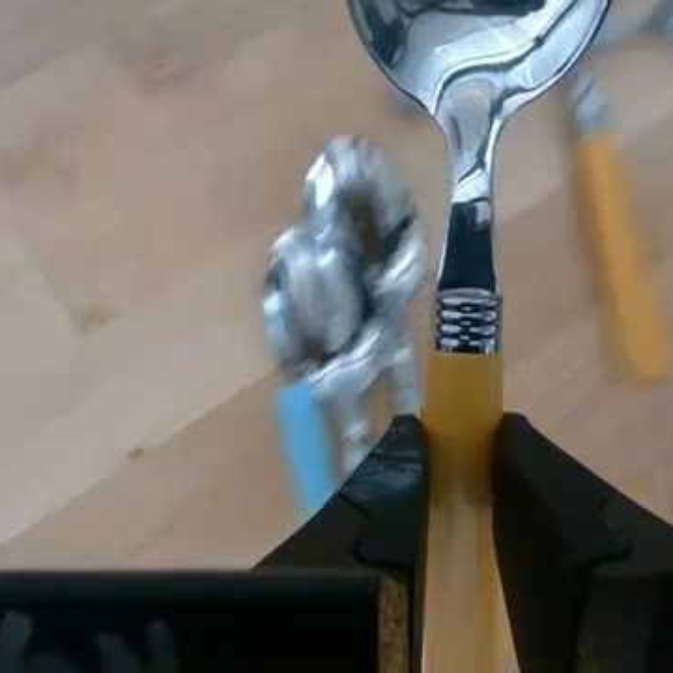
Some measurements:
how much to nudge the hand left or right for the point at 477,47
Tell me briefly.
Roughly 0.3 cm right.
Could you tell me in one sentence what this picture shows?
A black gripper holds a shiny metal spoon with a yellow-orange handle above a wooden surface, where other cutlery with blue and orange handles lies out of focus.
How far does the TCP still need to travel forward to reach the level of the point at 477,47? Tell me briefly.
0.5 cm or so.
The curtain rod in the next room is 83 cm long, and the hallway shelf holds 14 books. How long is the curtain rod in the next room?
The curtain rod is 83 cm long.
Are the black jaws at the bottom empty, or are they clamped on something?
They are clamped on a yellow-orange handle.
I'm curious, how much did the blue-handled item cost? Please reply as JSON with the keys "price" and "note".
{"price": null, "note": "The photo doesn't show what it cost, so I can't tell."}
